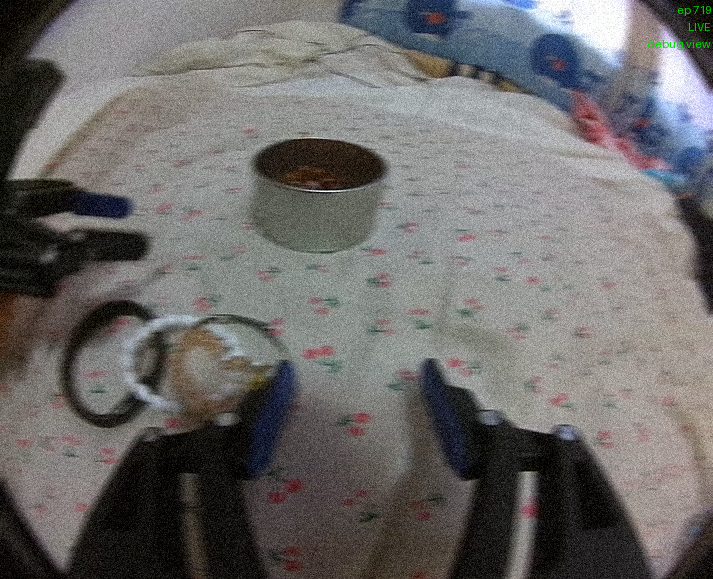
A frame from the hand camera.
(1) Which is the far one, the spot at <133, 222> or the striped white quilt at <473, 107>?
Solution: striped white quilt at <473, 107>
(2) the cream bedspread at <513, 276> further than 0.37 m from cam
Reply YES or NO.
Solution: NO.
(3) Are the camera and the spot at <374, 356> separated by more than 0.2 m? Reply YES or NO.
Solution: NO.
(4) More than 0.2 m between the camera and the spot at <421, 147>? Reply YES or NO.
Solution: YES.
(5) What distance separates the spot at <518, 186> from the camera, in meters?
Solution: 0.278
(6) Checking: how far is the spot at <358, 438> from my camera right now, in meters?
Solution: 0.110
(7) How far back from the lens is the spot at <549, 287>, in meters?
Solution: 0.167
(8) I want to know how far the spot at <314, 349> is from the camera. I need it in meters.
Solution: 0.140
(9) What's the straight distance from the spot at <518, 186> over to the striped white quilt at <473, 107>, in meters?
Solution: 0.332
